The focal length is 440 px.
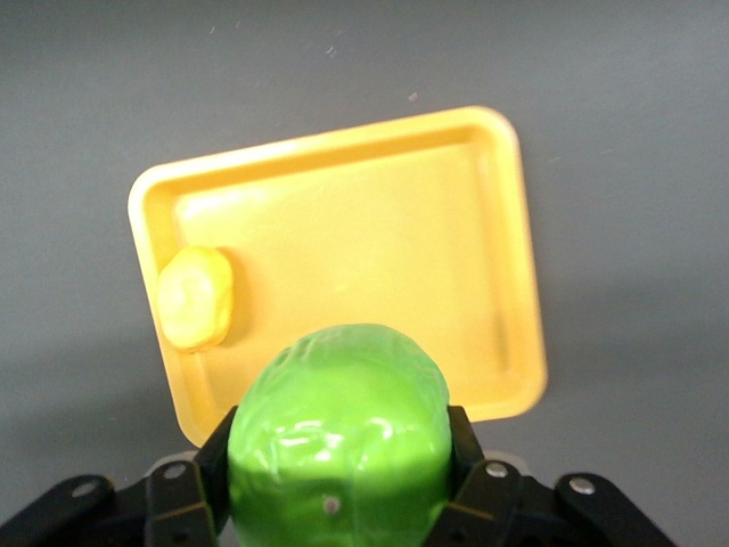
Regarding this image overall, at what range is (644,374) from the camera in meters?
0.40

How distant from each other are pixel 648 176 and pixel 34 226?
55.0cm

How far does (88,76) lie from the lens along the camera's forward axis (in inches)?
15.05

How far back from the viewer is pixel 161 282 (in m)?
0.34

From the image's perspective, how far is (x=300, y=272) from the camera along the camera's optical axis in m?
0.40

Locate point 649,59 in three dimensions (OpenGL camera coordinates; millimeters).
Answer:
(235, 179, -363)

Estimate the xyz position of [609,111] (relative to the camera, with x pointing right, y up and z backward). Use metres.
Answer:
(0.205, 0.139, -0.370)

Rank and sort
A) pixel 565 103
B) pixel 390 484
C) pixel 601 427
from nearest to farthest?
pixel 390 484 < pixel 565 103 < pixel 601 427

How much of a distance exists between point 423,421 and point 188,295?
0.26m

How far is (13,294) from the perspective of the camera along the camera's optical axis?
41.1cm

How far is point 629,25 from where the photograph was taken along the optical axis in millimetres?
360

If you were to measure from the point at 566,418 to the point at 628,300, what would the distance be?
0.12 metres

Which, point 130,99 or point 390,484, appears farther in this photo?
point 130,99

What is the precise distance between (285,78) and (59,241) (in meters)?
0.26

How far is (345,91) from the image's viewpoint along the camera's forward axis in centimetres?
37.7

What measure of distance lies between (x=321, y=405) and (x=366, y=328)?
4.5 centimetres

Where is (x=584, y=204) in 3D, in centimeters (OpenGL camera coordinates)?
(18.9, 6.2, -38.1)

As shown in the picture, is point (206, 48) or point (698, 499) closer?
point (206, 48)

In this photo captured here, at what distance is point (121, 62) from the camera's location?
0.38 meters

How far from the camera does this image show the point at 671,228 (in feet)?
1.25

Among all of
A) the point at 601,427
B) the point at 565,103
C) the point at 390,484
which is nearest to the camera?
the point at 390,484

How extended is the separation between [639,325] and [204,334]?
14.85 inches
